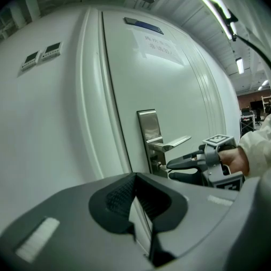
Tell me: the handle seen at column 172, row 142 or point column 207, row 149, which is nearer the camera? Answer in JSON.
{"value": "point column 207, row 149"}
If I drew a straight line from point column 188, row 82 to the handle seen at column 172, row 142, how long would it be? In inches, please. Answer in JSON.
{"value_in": 14.8}
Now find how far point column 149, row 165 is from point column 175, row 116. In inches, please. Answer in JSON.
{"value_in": 8.6}
